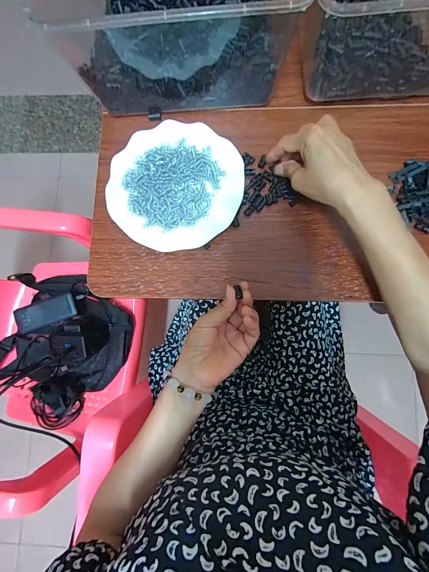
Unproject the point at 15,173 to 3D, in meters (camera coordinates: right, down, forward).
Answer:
(-0.687, -0.387, 0.937)

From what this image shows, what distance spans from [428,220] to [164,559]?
0.460m

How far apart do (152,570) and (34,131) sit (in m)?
1.269

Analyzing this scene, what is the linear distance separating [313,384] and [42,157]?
1087mm

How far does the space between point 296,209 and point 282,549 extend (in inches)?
14.17

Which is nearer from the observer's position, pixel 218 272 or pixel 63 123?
pixel 218 272

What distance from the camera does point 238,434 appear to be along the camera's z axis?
0.373 meters

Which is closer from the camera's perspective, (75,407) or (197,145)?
(197,145)

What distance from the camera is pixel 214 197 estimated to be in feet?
1.257

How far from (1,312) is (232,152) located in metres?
0.599

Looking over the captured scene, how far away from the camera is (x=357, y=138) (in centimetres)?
39.6

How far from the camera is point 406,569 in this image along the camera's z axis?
16.3 cm

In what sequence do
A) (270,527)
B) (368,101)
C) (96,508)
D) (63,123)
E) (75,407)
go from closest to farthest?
(270,527), (96,508), (368,101), (75,407), (63,123)

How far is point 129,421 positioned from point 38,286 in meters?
0.394

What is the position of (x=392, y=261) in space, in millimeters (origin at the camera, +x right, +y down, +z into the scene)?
(189, -26, 287)

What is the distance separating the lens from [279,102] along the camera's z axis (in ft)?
1.350

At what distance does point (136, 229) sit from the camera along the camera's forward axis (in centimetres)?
37.0

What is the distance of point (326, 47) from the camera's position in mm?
382

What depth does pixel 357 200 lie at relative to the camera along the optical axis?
28.8 cm

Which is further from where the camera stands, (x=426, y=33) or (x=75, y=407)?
(x=75, y=407)

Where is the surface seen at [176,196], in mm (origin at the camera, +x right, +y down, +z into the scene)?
(-54, -127, 385)

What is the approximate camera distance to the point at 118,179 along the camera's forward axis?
1.249ft

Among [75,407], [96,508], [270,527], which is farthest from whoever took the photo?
[75,407]
